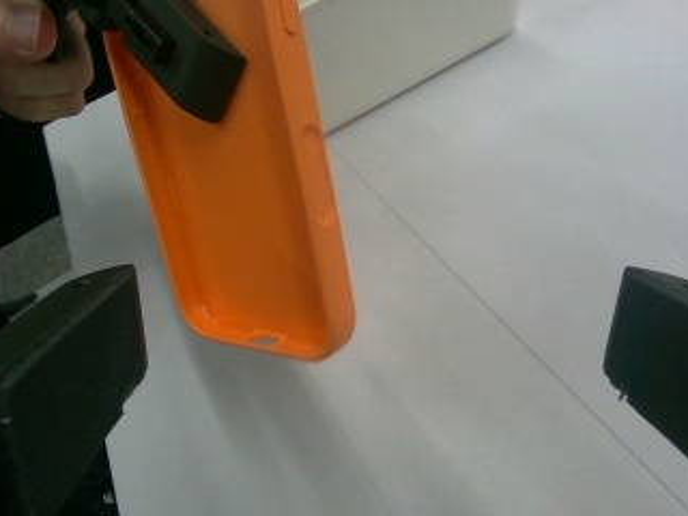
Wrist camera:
How far away from the viewer does the point at (529, 474) sit?
(A) 0.187 m
(B) 0.329 m
(C) 0.580 m
(A) 0.187 m
What's the camera depth reading for the point at (575, 192)?
(A) 0.261 m
(B) 0.491 m
(A) 0.261 m
From the viewpoint of this shot, is the point at (665, 231) under 0.12 m away?
(A) No
(B) Yes
(A) No
Range to the point at (476, 319)?
(A) 0.566 m
(B) 0.231 m
(C) 0.362 m
(D) 0.887 m
(B) 0.231 m
Which is further into the scene, the point at (631, 250) or the point at (504, 426)?
(A) the point at (504, 426)
(B) the point at (631, 250)
(B) the point at (631, 250)
0.15 m: is the point at (181, 345) farther than that from the camera?
(A) Yes
(B) No
(A) Yes
